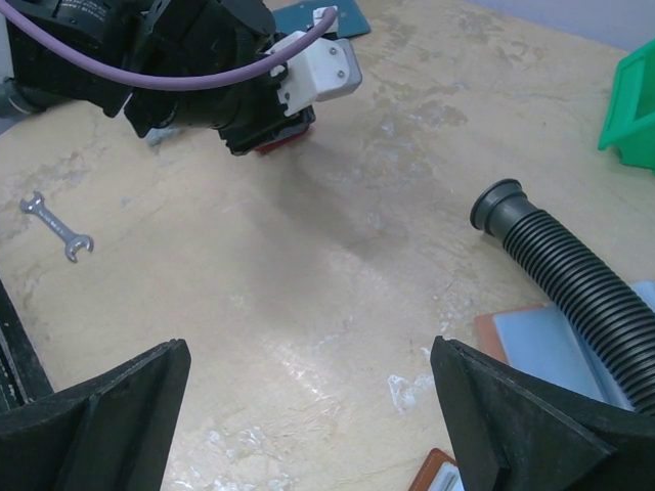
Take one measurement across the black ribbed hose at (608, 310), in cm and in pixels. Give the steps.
True size: about 4.6 cm
Endpoints: (581, 334), (632, 290)
Size in pixels = sqrt((632 - 581)^2 + (334 - 290)^2) = 67 px
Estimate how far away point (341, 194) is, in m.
0.491
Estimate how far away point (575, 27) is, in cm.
52.9
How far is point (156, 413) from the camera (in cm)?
11.7
